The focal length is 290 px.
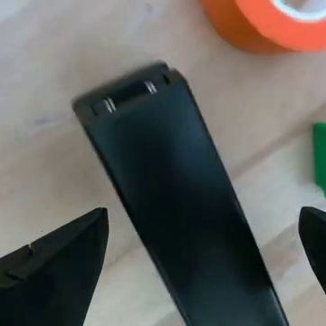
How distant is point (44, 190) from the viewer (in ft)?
0.371

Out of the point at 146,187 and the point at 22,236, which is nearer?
the point at 146,187

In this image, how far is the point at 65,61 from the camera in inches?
4.01

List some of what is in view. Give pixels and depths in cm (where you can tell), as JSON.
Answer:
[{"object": "orange ring-shaped tape roll", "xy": [291, 21]}, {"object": "long black stapler", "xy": [173, 199], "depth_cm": 9.5}]

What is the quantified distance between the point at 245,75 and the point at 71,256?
0.302ft

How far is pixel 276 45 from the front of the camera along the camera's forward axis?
0.306 ft

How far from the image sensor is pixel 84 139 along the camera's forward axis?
0.364ft

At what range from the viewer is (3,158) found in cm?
10.7

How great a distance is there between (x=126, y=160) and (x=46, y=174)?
0.129ft

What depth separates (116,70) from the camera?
0.349ft

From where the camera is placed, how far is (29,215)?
11.5 centimetres

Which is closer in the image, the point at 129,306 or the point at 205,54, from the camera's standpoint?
the point at 205,54

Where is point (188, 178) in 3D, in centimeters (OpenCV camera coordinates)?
(0.8, 0.5, 9.5)

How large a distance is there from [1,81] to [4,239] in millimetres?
59

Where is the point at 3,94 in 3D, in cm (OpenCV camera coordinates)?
(-5.4, -2.3, 10.1)

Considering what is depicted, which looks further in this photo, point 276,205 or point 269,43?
point 276,205

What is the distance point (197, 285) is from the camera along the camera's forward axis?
0.343 ft

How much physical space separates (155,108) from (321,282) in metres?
0.076
